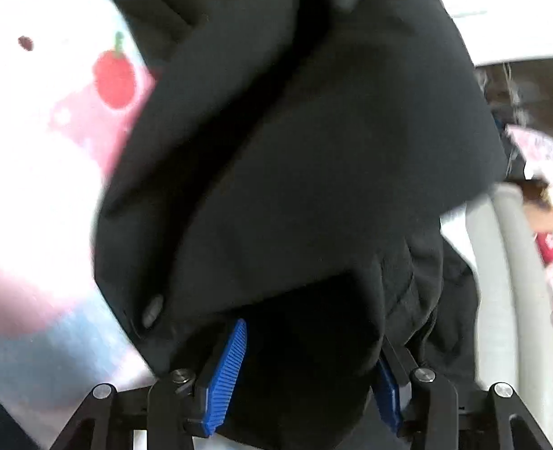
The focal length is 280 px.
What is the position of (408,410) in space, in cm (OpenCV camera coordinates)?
(3.6, 5.1, 5.8)

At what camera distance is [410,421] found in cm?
5.5

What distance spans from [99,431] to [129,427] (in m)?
0.014

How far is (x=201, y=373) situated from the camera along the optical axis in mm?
75

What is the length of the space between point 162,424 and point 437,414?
70 millimetres

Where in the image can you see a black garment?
(306, 153)

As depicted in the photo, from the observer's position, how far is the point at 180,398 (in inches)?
2.50

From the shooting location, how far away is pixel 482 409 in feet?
0.163

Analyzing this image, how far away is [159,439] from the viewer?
0.047 metres

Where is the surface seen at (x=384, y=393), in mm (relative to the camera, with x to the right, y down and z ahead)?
(34, 53, 72)

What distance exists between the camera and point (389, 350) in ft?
0.276

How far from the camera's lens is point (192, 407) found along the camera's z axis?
0.062 m

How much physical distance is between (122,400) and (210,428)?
0.098ft

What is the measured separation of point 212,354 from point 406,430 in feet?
0.216

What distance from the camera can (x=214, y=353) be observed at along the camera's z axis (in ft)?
0.278
